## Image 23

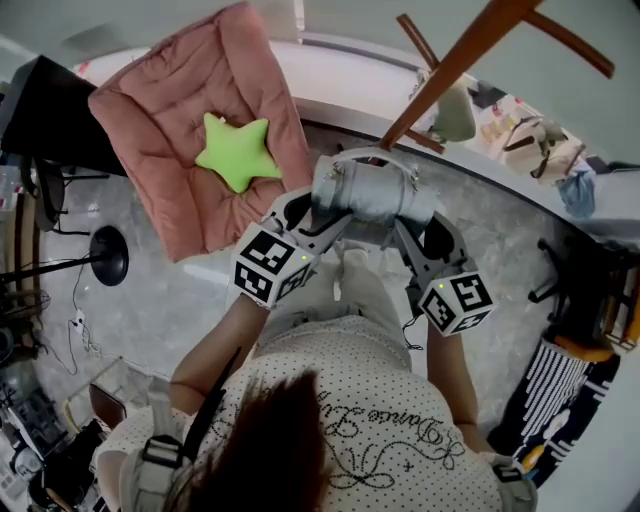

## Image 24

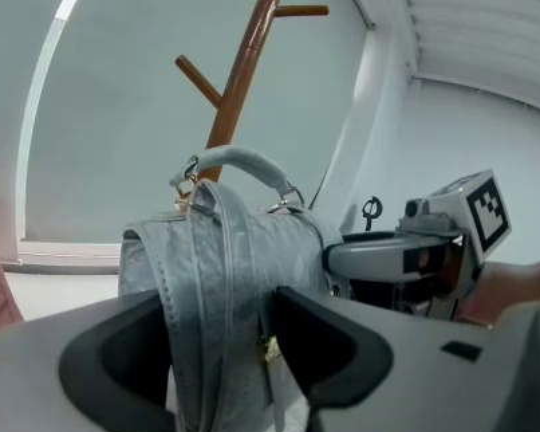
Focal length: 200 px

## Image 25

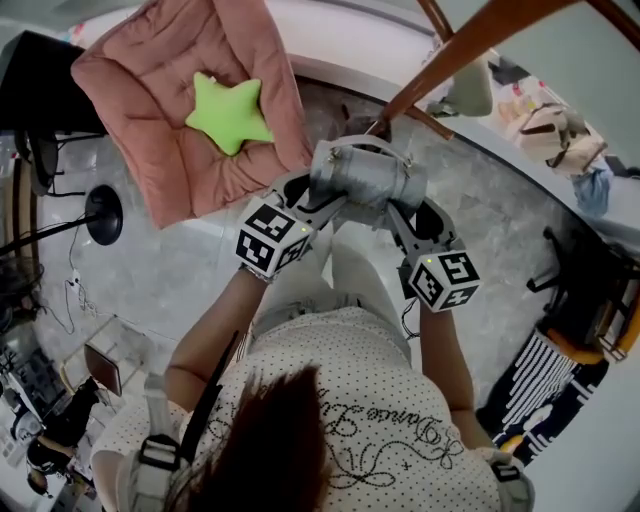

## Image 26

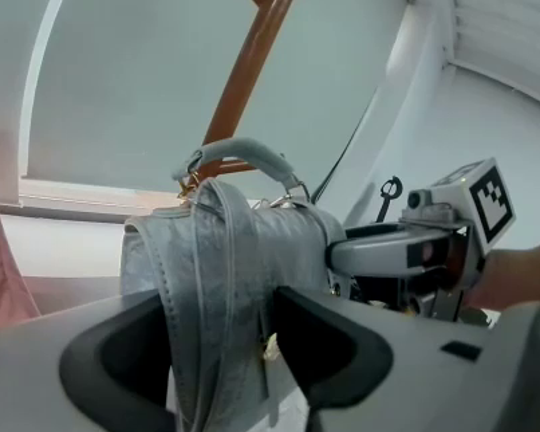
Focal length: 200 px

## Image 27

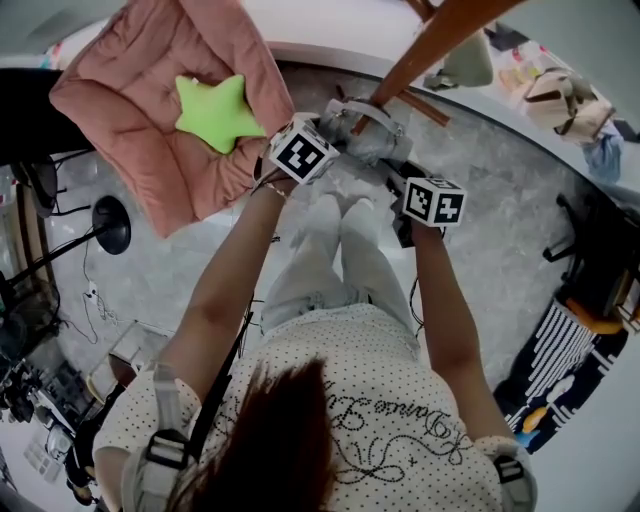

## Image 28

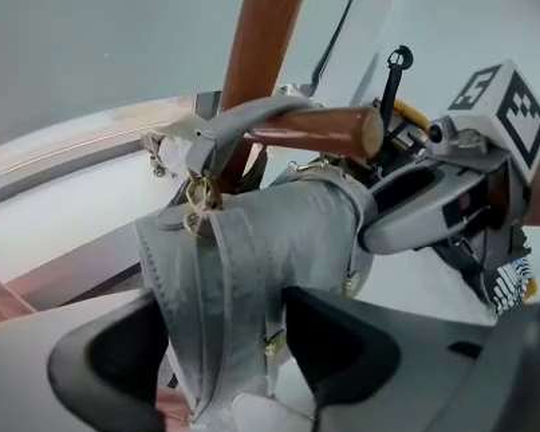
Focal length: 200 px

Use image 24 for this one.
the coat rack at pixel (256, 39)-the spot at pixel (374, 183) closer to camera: the coat rack at pixel (256, 39)
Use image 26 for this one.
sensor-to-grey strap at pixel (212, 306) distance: 7.6 centimetres
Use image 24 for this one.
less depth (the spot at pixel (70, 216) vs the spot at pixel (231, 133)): the spot at pixel (231, 133)
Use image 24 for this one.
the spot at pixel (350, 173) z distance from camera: 153.8 centimetres
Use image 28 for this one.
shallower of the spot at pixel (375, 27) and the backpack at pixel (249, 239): the backpack at pixel (249, 239)
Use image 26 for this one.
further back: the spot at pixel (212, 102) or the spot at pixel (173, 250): the spot at pixel (212, 102)
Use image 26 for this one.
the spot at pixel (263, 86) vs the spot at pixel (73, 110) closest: the spot at pixel (73, 110)
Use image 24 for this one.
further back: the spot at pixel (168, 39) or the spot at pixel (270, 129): the spot at pixel (270, 129)
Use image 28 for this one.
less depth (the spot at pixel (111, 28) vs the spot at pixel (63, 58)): the spot at pixel (63, 58)
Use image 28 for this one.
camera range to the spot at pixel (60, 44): 17.9 centimetres
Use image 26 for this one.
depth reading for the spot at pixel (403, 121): 139.2 centimetres
